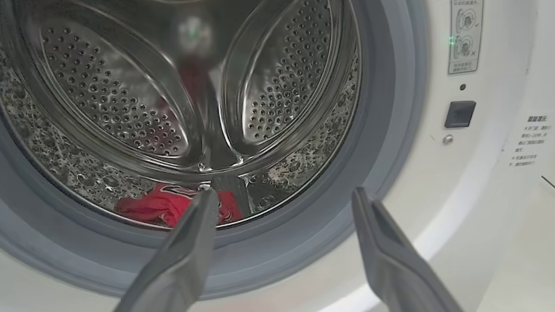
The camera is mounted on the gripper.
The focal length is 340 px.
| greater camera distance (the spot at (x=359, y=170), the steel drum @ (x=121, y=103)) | the steel drum @ (x=121, y=103) |
